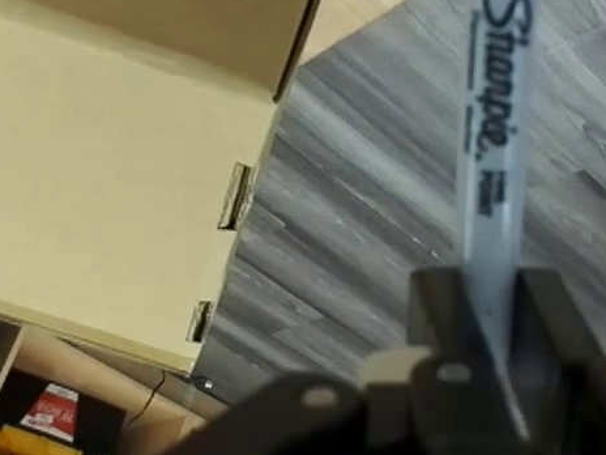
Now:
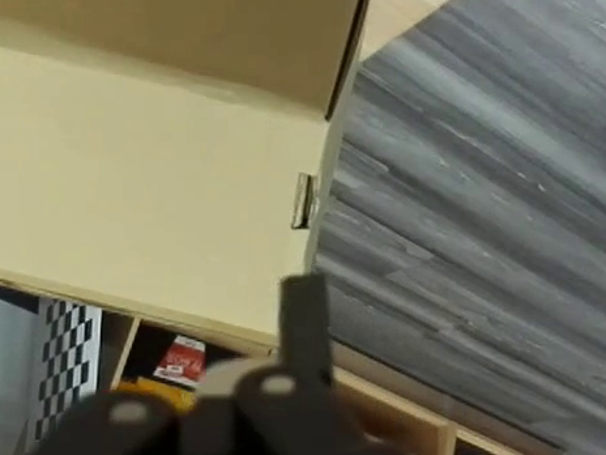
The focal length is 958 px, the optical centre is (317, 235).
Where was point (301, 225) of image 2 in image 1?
[227, 225]
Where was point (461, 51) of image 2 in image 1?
[366, 111]
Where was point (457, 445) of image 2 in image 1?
out of view
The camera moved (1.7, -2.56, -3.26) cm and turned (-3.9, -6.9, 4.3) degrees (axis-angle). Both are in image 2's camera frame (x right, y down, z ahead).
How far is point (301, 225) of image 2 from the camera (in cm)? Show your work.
Match in image 1: (227, 225)
Lens distortion: small
With the camera's turn undone = (227, 225) rotated by (3.9, 6.9, -4.3) degrees = (340, 162)
Disparity in y = 162 − 225 = -63 px
Pixels from centre = 162 − 235 = -73 px
Depth = (focal length × move down − pixels from centre × move ahead) / disparity = (958 × (-2.56) − (-73) × (-3.26)) / (-63) = (-2452.48 − 237.98) / (-63) = -2690.46 / (-63) = 42.7 cm
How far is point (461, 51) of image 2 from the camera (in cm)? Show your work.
Match in image 1: (366, 111)
Lens distortion: small
With the camera's turn undone = (366, 111) rotated by (3.9, 6.9, -4.3) degrees = (472, 34)
Disparity in y = 34 − 51 = -17 px
Pixels from centre = 34 − 235 = -201 px
Depth = (focal length × move down − pixels from centre × move ahead) / disparity = (958 × (-2.56) − (-201) × (-3.26)) / (-17) = (-2452.48 − 655.26) / (-17) = -3107.74 / (-17) = 182.8 cm
